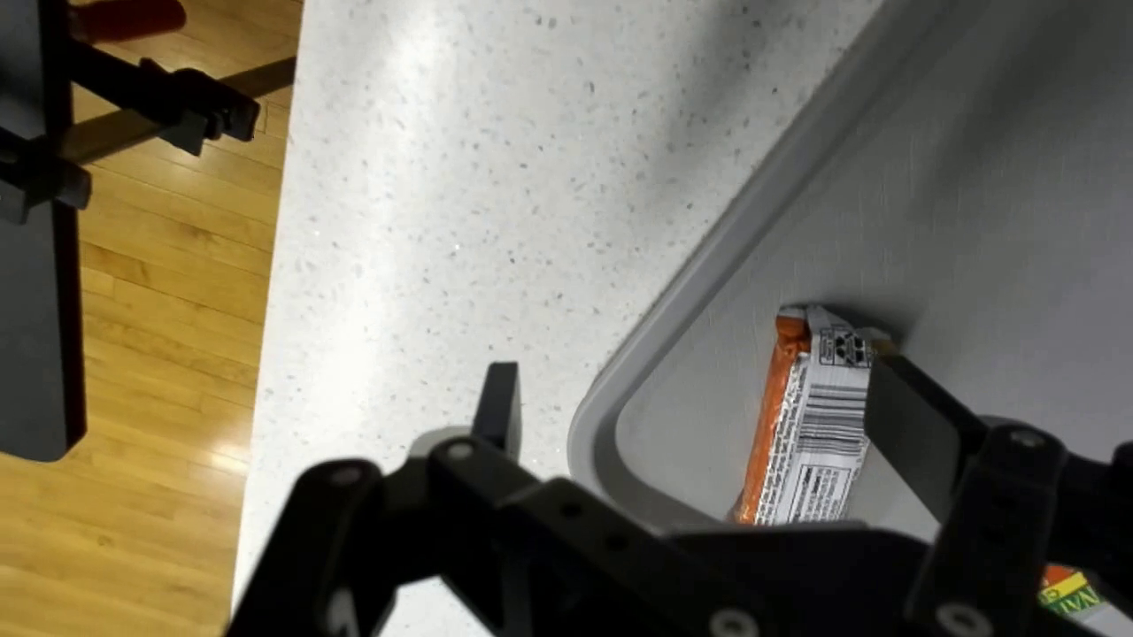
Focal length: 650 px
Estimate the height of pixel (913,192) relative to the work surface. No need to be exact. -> Approx. 0 centimeters
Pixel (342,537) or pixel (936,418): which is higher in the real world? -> Pixel (342,537)
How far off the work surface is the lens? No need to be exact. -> Approx. 23 centimeters
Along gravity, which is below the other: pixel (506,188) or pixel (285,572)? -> Pixel (506,188)
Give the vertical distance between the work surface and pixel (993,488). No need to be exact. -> Approx. 16 centimeters
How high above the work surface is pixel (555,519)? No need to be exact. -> Approx. 17 centimeters
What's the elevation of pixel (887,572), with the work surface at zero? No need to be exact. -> Approx. 17 centimeters
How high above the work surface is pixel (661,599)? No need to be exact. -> Approx. 18 centimeters
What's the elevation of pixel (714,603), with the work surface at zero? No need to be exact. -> Approx. 18 centimeters
